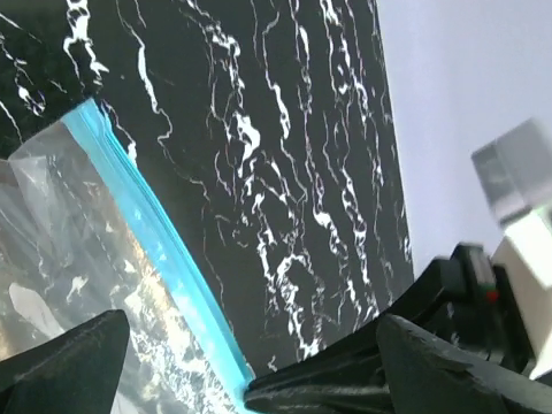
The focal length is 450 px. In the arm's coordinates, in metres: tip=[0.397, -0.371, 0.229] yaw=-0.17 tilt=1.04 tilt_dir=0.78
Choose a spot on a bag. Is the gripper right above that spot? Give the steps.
Bag: at (30, 243)
Spot straight below the gripper: (32, 269)
Offset right in the image ≈ -0.002 m
Offset up in the image ≈ 0.018 m
Image right, in the arm's axes = (cos(yaw), sin(yaw)) = (cos(-0.17), sin(-0.17)) = (0.986, -0.169)
Image up, in the arm's axes = (-sin(yaw), cos(yaw)) = (0.169, 0.986)
Move = offset right × image right + offset up × image up = -0.002 × (0.986, -0.169) + 0.018 × (0.169, 0.986) = (0.001, 0.018) m
New position = tip + move = (0.397, -0.371) + (0.001, 0.018) = (0.398, -0.353) m
Distance to move = √(0.001² + 0.018²) = 0.018 m
Lined up (within 0.02 m)? 0.018 < 0.02, so yes
